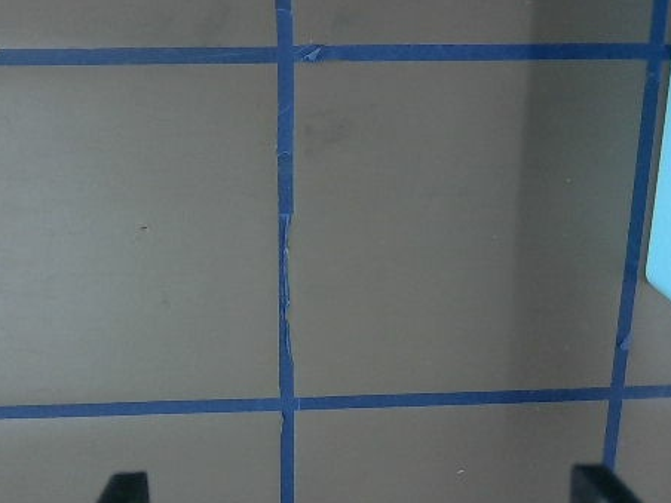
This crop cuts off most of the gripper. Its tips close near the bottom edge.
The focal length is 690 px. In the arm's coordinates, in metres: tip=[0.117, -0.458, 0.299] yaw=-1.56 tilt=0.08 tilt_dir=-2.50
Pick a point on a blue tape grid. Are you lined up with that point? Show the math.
Blue tape grid: pixel (287, 52)
Where the gripper would land: (301, 240)
Error right in the image: about -0.007 m
Error up in the image: about 0.121 m
Image right, in the arm's axes = (cos(yaw), sin(yaw)) = (cos(-1.56), sin(-1.56)) = (0.011, -1.000)
Image up, in the arm's axes = (-sin(yaw), cos(yaw)) = (1.000, 0.011)
Move = error right * image right + error up * image up = -0.007 * (0.011, -1.000) + 0.121 * (1.000, 0.011) = (0.121, 0.008) m
Goal = tip + move = (0.117, -0.458) + (0.121, 0.008) = (0.238, -0.450) m
Length of the move = sqrt(0.121^2 + 0.008^2) = 0.121 m
Lined up (within 0.02 m)? 0.121 >= 0.02, so no
